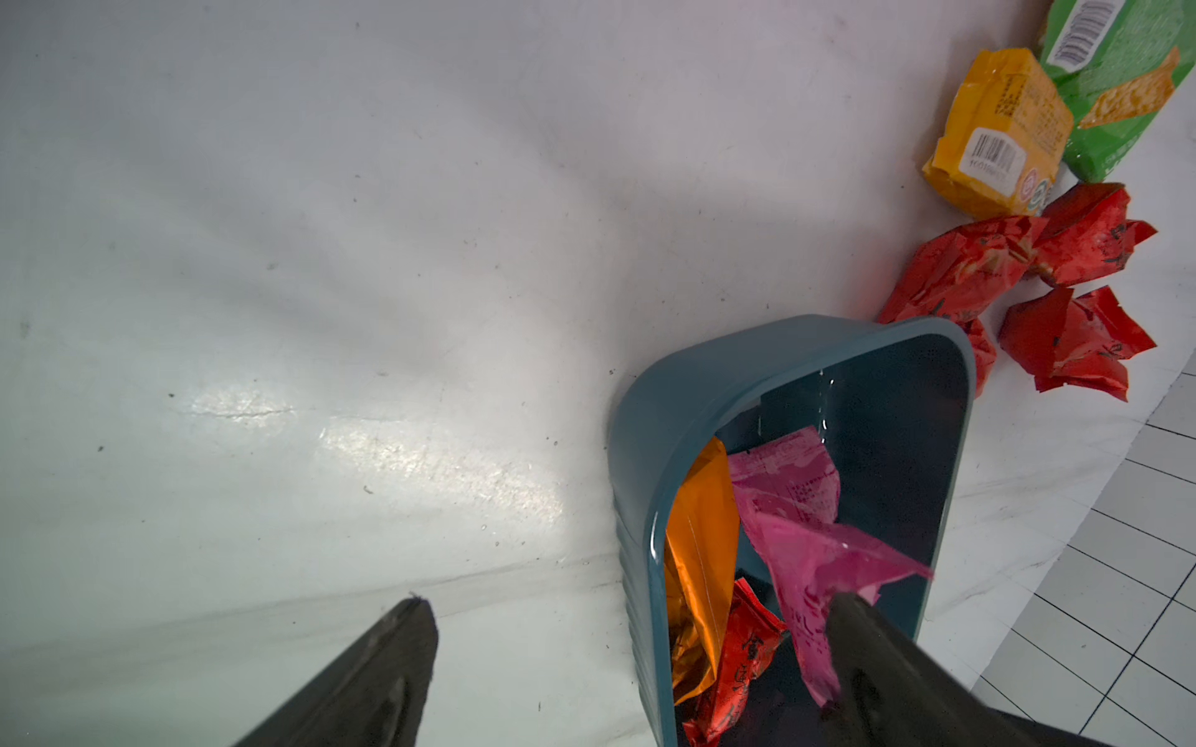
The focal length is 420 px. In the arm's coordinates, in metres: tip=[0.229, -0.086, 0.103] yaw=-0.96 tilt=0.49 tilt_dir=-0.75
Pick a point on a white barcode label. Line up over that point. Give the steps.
White barcode label: at (994, 157)
Going straight down, the gripper lands at: (509, 436)
Error right in the image ≈ 0.230 m
Error up in the image ≈ 0.098 m
Image right, in the arm's axes = (cos(yaw), sin(yaw)) = (cos(-0.96), sin(-0.96)) = (0.574, -0.819)
Image up, in the arm's axes = (-sin(yaw), cos(yaw)) = (0.819, 0.574)
Move = error right × image right + error up × image up = 0.230 × (0.574, -0.819) + 0.098 × (0.819, 0.574) = (0.212, -0.132) m
Goal = tip + move = (0.229, -0.086) + (0.212, -0.132) = (0.441, -0.218) m
Distance to move = √(0.212² + (-0.132)²) = 0.250 m
Lined up before the move (within 0.02 m)? 0.250 ≥ 0.02, so no
